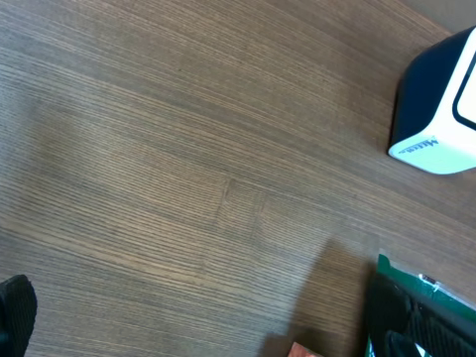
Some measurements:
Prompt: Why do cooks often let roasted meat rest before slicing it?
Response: Resting helps the meat hold on to more of its juices when it is cut.

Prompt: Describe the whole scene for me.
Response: The view looks down on a brown wood-grain surface that is mostly empty. A dark blue and white object with rounded corners sits at the upper right, and a green object and a bit of something reddish show near the bottom right. Black gripper parts appear in the lower corners.

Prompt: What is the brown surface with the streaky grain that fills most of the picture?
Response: It looks like a wooden or wood-effect tabletop.

Prompt: How far must the arm move sideways so the gripper is aligned with the spot at pixel <464, 99>? Use cm.
Response: 23.5 centimetres to the right.

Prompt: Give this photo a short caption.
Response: Mostly bare wood-grain surface from above

